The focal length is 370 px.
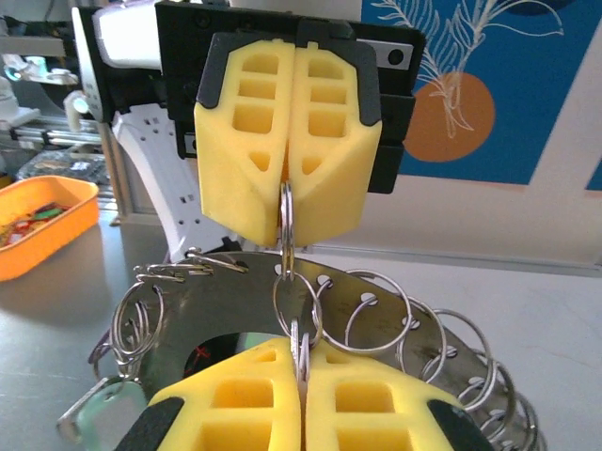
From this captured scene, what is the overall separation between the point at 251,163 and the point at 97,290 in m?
0.57

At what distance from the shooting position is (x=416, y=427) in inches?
2.22

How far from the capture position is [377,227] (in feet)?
2.54

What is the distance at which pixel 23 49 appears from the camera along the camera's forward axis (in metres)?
0.67

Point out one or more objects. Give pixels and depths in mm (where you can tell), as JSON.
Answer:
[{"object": "grey metal ring", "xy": [212, 301]}, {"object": "orange tray", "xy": [45, 228], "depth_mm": 590}, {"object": "pale tag", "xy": [103, 411]}]

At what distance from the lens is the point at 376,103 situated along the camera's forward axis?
10.3 centimetres

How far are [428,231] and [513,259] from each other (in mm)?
191

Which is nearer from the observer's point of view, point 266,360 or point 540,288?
point 266,360

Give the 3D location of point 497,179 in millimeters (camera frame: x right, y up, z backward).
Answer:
(379, 87, -703)

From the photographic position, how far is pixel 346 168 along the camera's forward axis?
0.09 metres

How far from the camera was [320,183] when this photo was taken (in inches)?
3.42

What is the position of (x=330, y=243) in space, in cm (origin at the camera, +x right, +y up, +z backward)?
(6.3, -3.7, -74.7)

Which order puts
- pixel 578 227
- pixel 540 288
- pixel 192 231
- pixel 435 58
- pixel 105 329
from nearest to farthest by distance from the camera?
pixel 192 231, pixel 105 329, pixel 435 58, pixel 540 288, pixel 578 227

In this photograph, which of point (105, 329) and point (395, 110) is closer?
point (395, 110)

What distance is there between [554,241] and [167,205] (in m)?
0.78

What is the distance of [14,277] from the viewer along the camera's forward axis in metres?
0.57

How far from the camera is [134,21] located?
1.060ft

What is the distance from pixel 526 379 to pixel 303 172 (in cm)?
54.1
